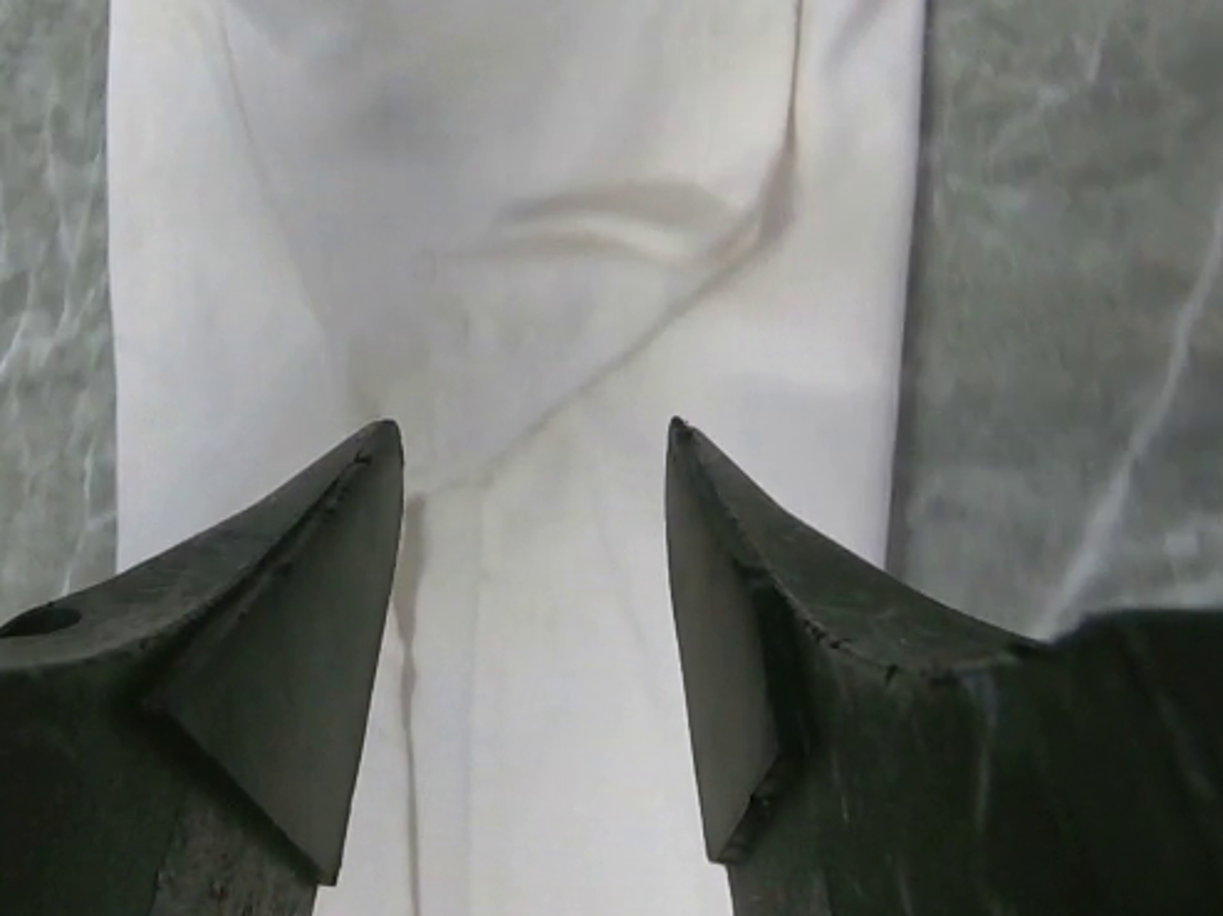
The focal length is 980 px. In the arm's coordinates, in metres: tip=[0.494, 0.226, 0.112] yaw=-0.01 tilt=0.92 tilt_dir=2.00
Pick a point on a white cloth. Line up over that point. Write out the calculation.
White cloth: at (513, 45)
Spot straight below the gripper: (720, 386)
Gap right in the picture ≈ -0.050 m
Gap up in the picture ≈ 0.079 m
Picture right, in the arm's axes = (cos(yaw), sin(yaw)) = (cos(-0.01), sin(-0.01)) = (1.000, -0.010)
Picture up, in the arm's axes = (-sin(yaw), cos(yaw)) = (0.010, 1.000)
Move = gap right * picture right + gap up * picture up = -0.050 * (1.000, -0.010) + 0.079 * (0.010, 1.000) = (-0.049, 0.080) m
Goal = tip + move = (0.494, 0.226) + (-0.049, 0.080) = (0.445, 0.306) m
Length of the move = sqrt((-0.049)^2 + 0.080^2) = 0.094 m
Already lined up (within 0.02 m)? 0.094 >= 0.02, so no
